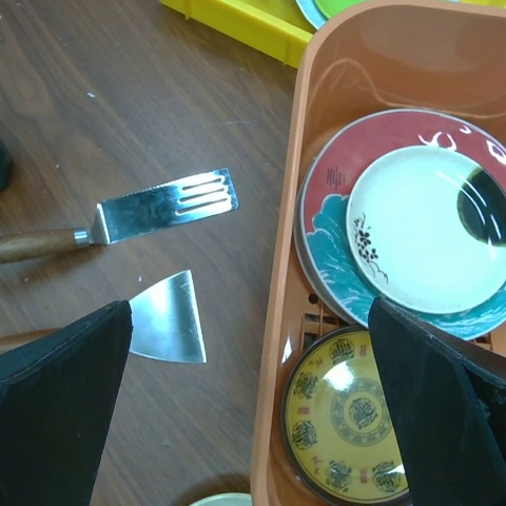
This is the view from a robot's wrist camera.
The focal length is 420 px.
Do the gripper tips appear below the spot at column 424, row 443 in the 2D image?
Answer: no
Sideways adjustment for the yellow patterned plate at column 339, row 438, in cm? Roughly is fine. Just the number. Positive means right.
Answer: 7
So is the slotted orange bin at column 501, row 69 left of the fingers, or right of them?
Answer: right
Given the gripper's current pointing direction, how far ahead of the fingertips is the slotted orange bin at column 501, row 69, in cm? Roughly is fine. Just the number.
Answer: 24
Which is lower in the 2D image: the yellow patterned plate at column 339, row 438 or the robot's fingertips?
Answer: the yellow patterned plate at column 339, row 438
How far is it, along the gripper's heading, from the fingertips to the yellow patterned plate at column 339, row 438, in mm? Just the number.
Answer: 24
